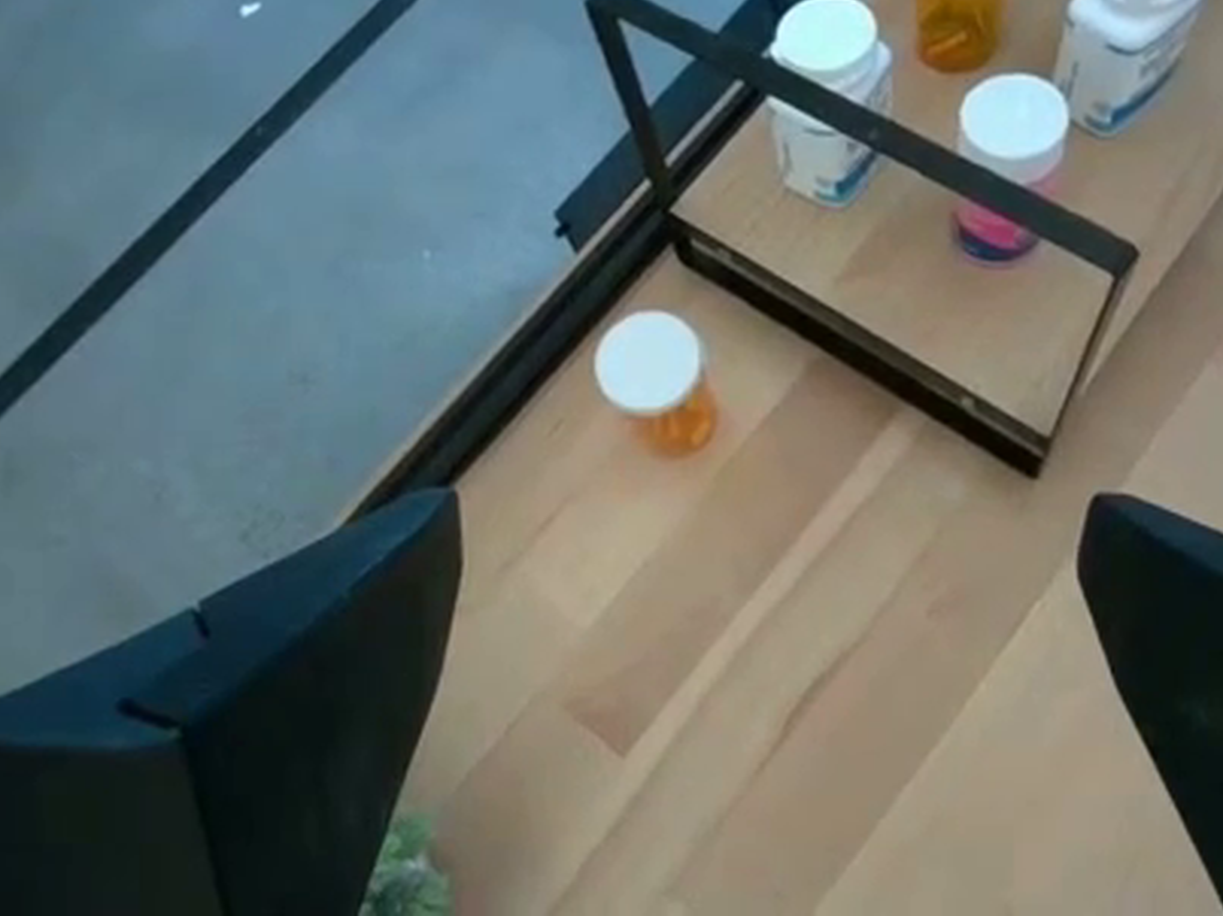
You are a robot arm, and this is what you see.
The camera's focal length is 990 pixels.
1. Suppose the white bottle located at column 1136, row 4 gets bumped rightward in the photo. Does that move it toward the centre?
no
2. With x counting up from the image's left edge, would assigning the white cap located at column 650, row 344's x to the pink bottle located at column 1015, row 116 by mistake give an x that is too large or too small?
too small
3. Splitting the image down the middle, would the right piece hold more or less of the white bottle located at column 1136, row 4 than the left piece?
more
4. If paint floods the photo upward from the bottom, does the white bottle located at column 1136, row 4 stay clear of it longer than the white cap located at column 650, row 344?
yes
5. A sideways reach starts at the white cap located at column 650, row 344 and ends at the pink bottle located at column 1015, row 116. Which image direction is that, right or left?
right
